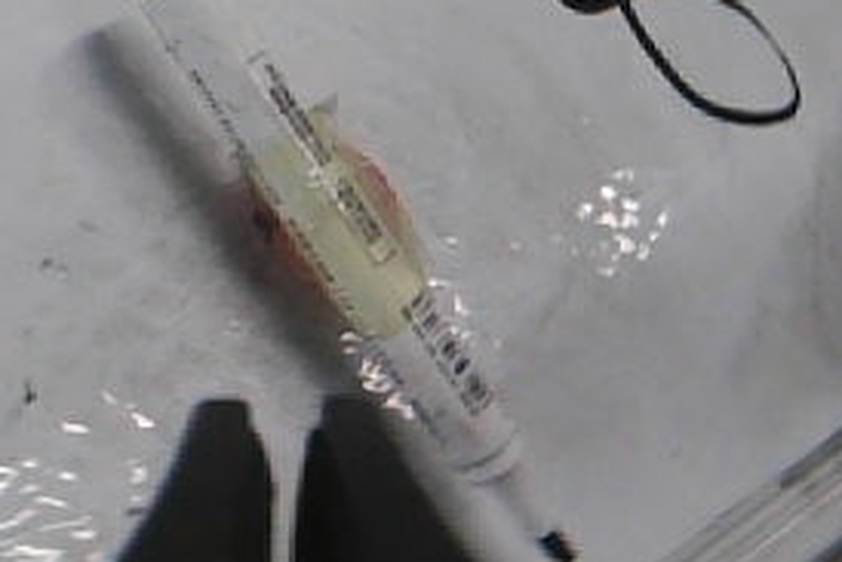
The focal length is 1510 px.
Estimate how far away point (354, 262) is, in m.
0.274
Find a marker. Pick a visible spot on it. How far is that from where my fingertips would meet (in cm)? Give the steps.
Where the fingertips would meet: at (286, 507), depth ≈ 11.6 cm
Marker: at (373, 277), depth ≈ 27.5 cm
Forward = object depth − fingertip depth = 27.5 − 11.6 = 15.9 cm
Right of the fingertips ≈ 1.5 cm
Down from the fingertips ≈ 0.4 cm
Total distance = √(forward² + right² + down²) = √(15.9² + 1.5² + 0.4²) = 16.0 cm
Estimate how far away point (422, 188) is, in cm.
31.5
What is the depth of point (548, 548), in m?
0.297
